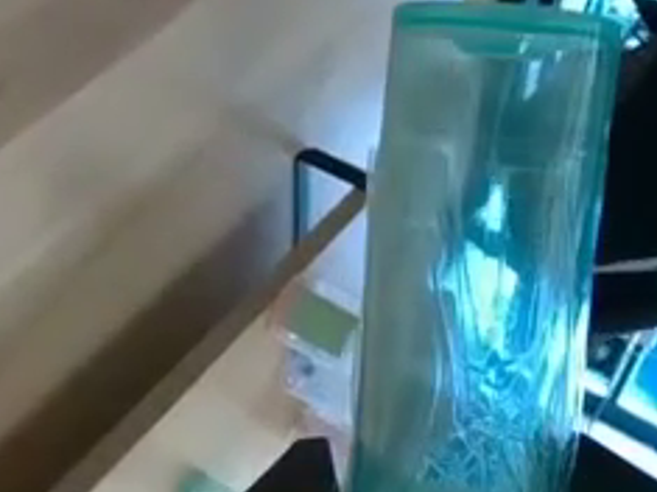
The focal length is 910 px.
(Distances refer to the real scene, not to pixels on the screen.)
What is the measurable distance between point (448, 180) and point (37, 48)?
0.708 ft

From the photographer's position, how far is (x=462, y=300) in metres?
0.09

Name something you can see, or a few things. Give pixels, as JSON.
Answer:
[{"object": "clear teal bottle", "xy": [476, 294]}]

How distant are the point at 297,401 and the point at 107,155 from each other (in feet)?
0.62

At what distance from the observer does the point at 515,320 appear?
0.295 feet

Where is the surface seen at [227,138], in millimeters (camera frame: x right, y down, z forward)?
(-42, -44, 389)

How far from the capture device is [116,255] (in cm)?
35.7

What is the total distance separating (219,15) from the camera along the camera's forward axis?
0.35 metres

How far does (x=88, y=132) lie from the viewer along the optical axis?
0.31 metres

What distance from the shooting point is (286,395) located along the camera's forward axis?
1.456 feet

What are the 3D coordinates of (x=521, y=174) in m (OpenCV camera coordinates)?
(0.019, -0.007, 0.088)

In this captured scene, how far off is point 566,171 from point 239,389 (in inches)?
12.64

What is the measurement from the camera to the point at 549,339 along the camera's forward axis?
0.299 feet

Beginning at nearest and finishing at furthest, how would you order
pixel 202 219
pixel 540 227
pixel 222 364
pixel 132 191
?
pixel 540 227 < pixel 132 191 < pixel 222 364 < pixel 202 219

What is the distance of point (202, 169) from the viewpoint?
0.38 metres

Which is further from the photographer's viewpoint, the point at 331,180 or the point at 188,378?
the point at 331,180

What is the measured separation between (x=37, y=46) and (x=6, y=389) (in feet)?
0.43

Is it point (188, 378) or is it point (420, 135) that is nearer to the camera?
point (420, 135)
